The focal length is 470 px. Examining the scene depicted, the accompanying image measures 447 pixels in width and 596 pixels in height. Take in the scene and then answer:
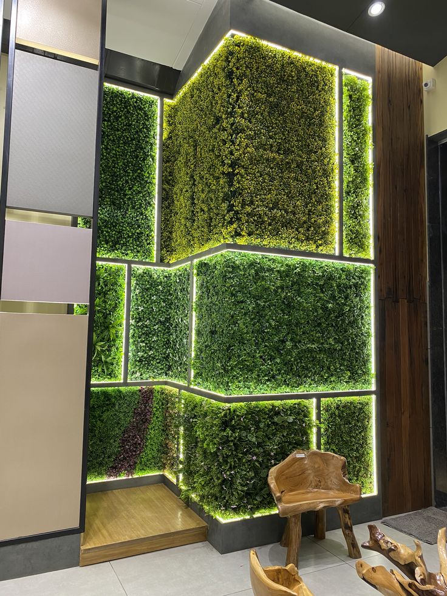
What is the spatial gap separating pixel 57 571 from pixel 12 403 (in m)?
1.16

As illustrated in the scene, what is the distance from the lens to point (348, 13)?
3852mm

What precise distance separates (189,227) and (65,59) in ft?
5.53

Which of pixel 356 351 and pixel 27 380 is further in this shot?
pixel 356 351

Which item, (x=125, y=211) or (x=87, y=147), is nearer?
(x=87, y=147)

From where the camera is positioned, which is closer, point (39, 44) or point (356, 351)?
point (39, 44)

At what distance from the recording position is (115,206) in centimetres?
454

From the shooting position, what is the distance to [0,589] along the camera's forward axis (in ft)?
9.43

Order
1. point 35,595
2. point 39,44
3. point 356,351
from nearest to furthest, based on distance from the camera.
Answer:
point 35,595 → point 39,44 → point 356,351

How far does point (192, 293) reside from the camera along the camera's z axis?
4.10 metres

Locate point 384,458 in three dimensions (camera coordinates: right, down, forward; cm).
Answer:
(139, 140, 405)

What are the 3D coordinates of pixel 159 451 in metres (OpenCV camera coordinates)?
(-0.63, 1.52, 4.61)

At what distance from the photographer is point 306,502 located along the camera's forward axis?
122 inches

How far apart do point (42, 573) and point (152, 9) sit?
14.8 ft

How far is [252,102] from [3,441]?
9.92 feet

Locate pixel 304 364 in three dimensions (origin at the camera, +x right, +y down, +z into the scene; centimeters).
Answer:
(65, 54, 376)

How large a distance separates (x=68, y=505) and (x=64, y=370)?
915 mm

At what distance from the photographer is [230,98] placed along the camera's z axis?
3.62 meters

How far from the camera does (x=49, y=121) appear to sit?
3.29 metres

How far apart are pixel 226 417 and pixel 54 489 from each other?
1.27 m

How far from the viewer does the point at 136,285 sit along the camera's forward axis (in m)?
4.57

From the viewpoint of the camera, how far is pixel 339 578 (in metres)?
3.04

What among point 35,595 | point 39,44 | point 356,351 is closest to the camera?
point 35,595
